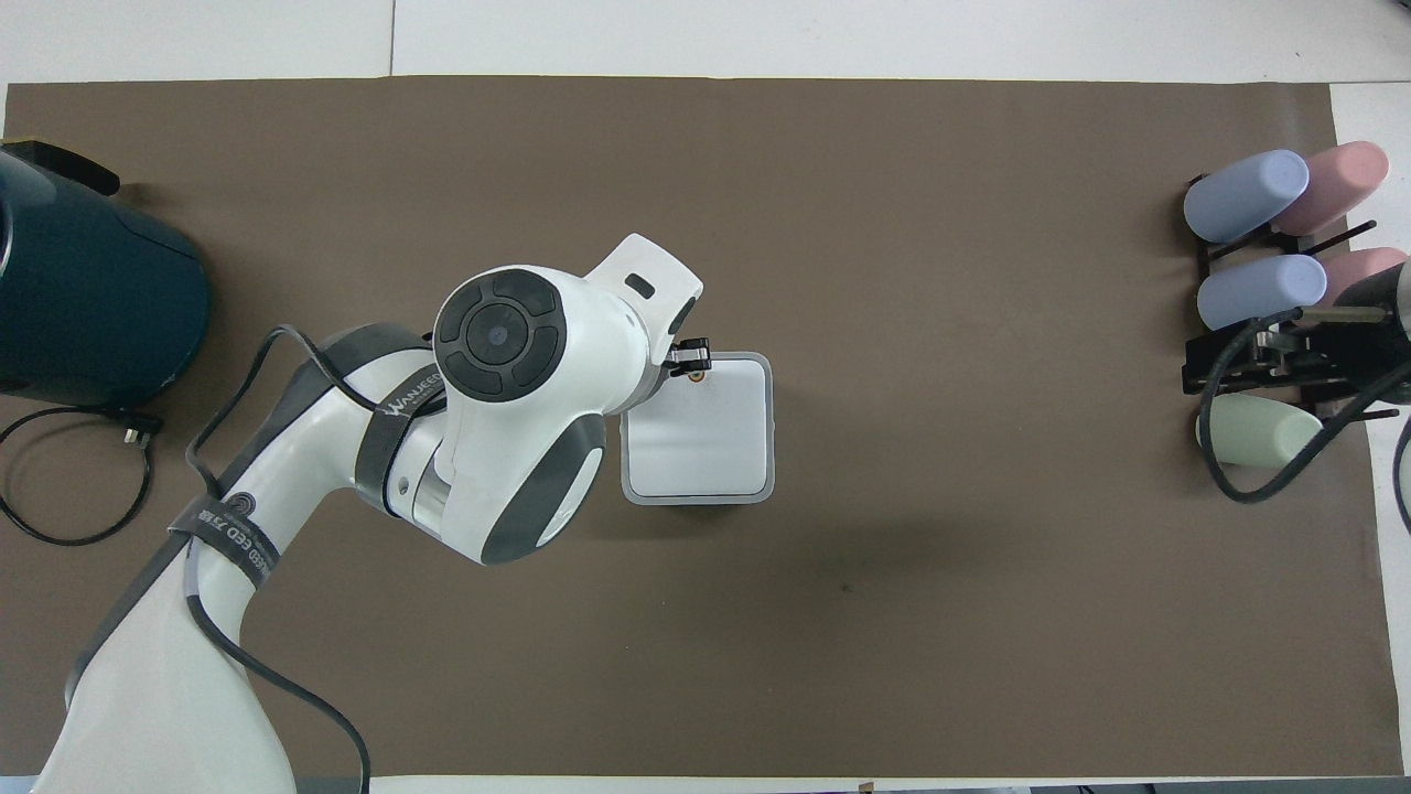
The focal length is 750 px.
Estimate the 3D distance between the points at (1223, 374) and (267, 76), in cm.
102.7
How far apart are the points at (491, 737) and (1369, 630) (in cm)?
96.2
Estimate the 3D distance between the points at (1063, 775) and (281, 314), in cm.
101.3
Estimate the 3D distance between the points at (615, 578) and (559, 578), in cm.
6.3
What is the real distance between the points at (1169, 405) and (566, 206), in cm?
71.5
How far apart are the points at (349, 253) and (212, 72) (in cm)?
28.9
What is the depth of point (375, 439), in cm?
42.1
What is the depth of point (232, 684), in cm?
35.8
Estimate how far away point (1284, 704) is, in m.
0.817
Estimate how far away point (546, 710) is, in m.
0.817
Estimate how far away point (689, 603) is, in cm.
83.5
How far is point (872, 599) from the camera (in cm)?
83.8
